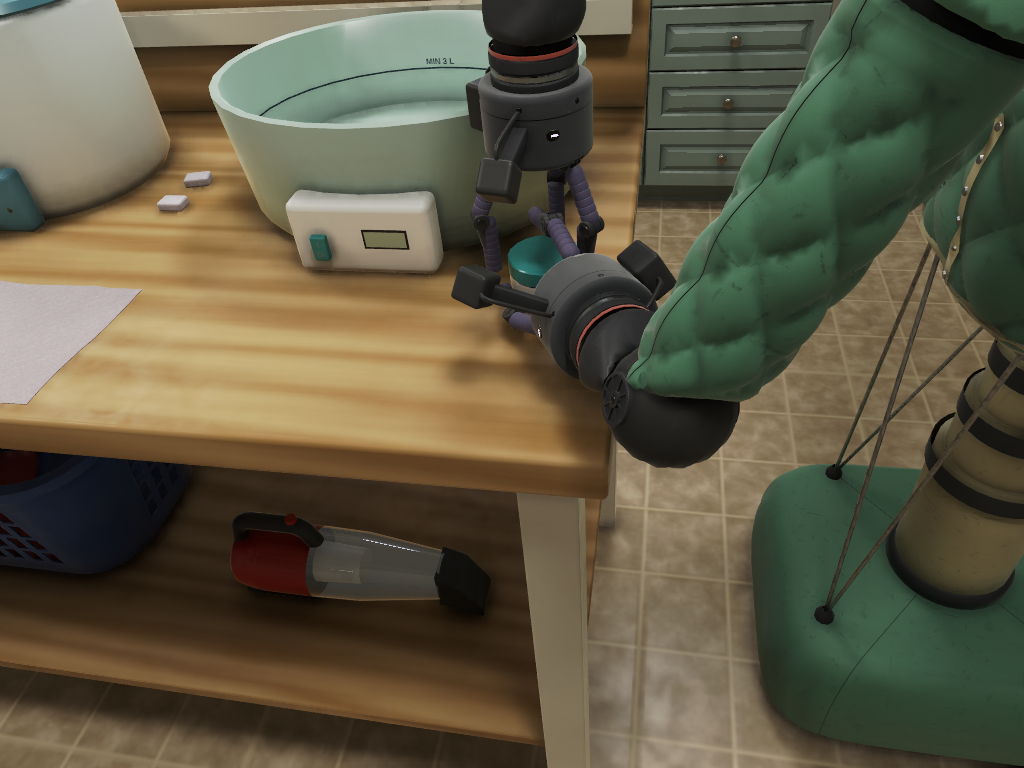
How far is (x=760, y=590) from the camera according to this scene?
1.27m

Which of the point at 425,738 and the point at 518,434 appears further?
the point at 425,738

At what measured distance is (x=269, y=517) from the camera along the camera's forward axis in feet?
3.43

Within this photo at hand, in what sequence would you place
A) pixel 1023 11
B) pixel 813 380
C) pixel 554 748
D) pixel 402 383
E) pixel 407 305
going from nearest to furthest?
pixel 1023 11, pixel 402 383, pixel 407 305, pixel 554 748, pixel 813 380

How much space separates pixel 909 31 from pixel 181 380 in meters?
0.57

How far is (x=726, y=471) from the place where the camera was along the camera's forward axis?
5.209ft

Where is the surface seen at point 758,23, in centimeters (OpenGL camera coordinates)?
(67.2, 98.3, -201.5)

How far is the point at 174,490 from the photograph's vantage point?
1.27 m

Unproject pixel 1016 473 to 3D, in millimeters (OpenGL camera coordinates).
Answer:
(632, -112, -926)

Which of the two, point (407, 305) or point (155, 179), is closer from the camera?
point (407, 305)

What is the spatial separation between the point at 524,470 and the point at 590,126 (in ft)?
0.84

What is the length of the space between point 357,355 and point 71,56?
0.50 metres

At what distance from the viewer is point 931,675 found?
103.4cm

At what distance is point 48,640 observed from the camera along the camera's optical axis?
3.602 feet

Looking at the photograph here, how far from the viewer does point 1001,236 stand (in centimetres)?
67.5

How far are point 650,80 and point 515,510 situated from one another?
150.0cm

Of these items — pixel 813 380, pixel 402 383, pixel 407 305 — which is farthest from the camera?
pixel 813 380

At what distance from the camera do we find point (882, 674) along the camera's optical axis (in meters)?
1.05

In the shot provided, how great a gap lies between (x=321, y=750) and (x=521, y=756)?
0.33m

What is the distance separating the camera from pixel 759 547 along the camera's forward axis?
130.5cm

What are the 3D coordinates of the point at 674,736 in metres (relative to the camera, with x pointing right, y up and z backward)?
(0.261, -0.566, -1.186)

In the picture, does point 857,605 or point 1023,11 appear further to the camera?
point 857,605

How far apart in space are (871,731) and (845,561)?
0.25 metres
